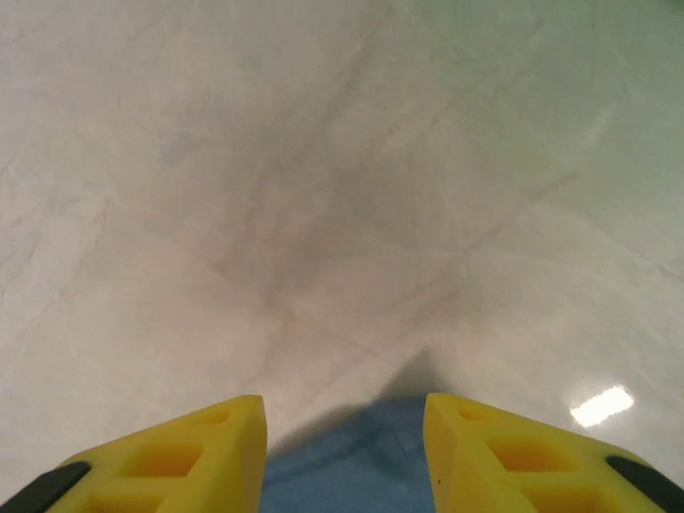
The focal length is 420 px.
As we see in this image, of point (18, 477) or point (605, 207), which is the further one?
point (18, 477)

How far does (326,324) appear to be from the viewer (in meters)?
0.116

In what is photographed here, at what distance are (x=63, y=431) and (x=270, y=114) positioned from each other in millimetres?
116

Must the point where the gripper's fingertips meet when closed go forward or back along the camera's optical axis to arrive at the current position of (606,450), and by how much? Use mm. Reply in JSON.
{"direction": "back", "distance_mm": 29}

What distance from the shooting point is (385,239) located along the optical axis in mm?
111

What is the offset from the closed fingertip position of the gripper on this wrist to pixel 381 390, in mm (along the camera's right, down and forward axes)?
(11, 2, 24)

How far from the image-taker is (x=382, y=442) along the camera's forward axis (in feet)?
0.391

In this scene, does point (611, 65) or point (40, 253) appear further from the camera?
point (40, 253)

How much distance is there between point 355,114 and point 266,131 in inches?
0.93

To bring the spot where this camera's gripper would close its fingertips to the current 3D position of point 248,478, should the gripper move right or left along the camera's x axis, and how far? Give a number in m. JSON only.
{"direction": "left", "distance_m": 0.018}

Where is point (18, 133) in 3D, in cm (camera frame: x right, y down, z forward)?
(-9.0, -3.5, 11.7)

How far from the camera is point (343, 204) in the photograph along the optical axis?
0.363 ft

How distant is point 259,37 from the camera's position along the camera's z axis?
106mm

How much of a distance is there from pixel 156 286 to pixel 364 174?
6.7 cm

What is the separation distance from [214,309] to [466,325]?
70 millimetres

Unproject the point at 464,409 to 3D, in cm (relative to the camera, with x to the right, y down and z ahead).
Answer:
(2.4, 2.9, 8.0)

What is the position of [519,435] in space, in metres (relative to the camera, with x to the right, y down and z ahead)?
(0.031, 0.030, 0.070)

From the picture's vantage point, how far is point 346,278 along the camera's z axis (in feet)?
0.372

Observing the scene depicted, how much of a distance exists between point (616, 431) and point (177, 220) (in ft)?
0.434

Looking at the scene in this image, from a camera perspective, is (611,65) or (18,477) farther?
(18,477)

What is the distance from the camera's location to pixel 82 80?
0.113 metres

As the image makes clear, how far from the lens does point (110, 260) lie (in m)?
0.120

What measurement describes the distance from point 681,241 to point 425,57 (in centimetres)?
7.8

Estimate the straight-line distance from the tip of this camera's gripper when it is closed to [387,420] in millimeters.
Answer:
30

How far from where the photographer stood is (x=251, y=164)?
0.366 feet
